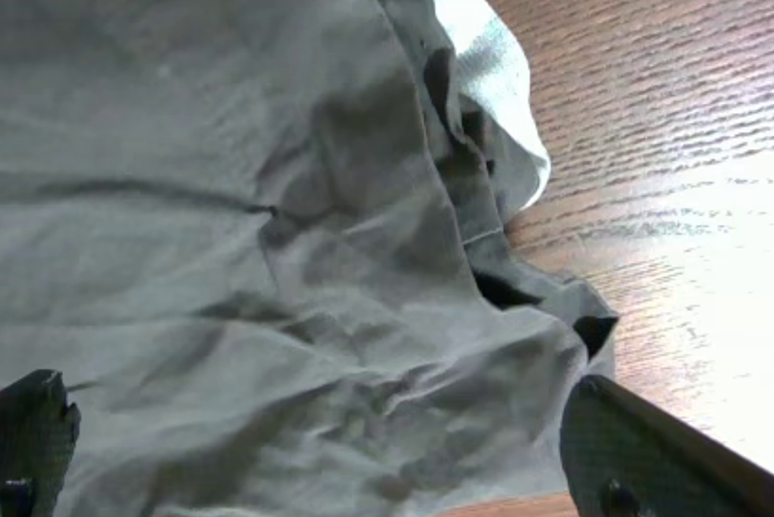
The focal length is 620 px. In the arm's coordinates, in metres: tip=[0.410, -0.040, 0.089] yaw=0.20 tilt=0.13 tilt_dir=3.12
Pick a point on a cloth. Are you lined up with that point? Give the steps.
Cloth: at (105, 152)
Going straight down, the gripper lands at: (357, 177)
Offset right in the picture ≈ -0.078 m
Offset up in the picture ≈ 0.004 m
Picture right, in the arm's axes = (cos(yaw), sin(yaw)) = (cos(0.20), sin(0.20)) = (0.980, 0.199)
Picture up, in the arm's axes = (-sin(yaw), cos(yaw)) = (-0.199, 0.980)
Move = offset right * picture right + offset up * picture up = -0.078 * (0.980, 0.199) + 0.004 * (-0.199, 0.980) = (-0.077, -0.012) m
Target = tip + move = (0.410, -0.040) + (-0.077, -0.012) = (0.333, -0.052) m
Distance to move = sqrt((-0.077)^2 + (-0.012)^2) = 0.078 m
Lined up (within 0.02 m)? 0.078 >= 0.02, so no
